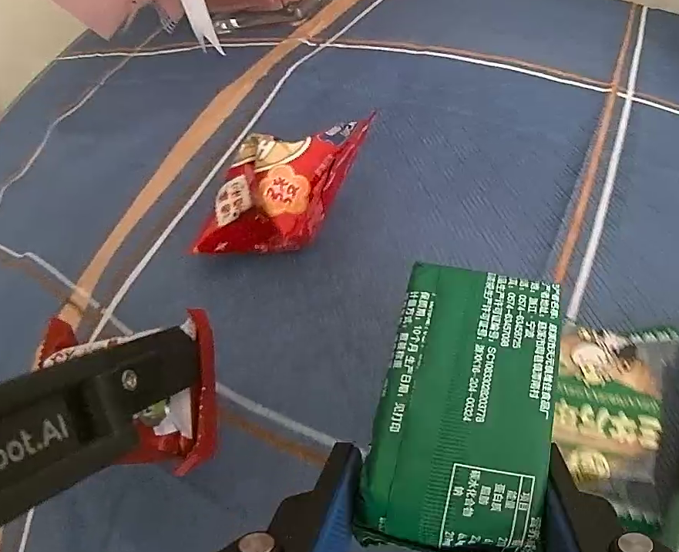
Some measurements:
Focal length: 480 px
Operator: Say how much deeper the surface at (x=398, y=17) sits than the green packet at pixel (x=465, y=404). Answer in a sentence.
Robot: In this image, the surface at (x=398, y=17) is behind the green packet at pixel (x=465, y=404) by roughly 21 cm.
Operator: Please tell me whether the surface at (x=571, y=183) or the surface at (x=536, y=398) is farther from the camera. Answer in a sentence.
Robot: Comparing how far the surface at (x=571, y=183) and the surface at (x=536, y=398) are from the camera, the farther is the surface at (x=571, y=183).
Operator: dist the green packet at pixel (x=465, y=404) to the surface at (x=235, y=330)? Answer in a sentence.
Robot: Measured in 3D, the distance from the green packet at pixel (x=465, y=404) to the surface at (x=235, y=330) is 12 cm.
Operator: Give me the depth of the surface at (x=332, y=277). Answer in a sentence.
Robot: The z-distance from the camera to the surface at (x=332, y=277) is 20 cm.
Operator: Need to know if the surface at (x=673, y=267) is further from the camera than the surface at (x=351, y=99).
Robot: No.
Operator: How far off is the surface at (x=235, y=330) from whoever took this picture? Answer in a sentence.
Robot: Looking through the camera, the surface at (x=235, y=330) is about 20 cm away.
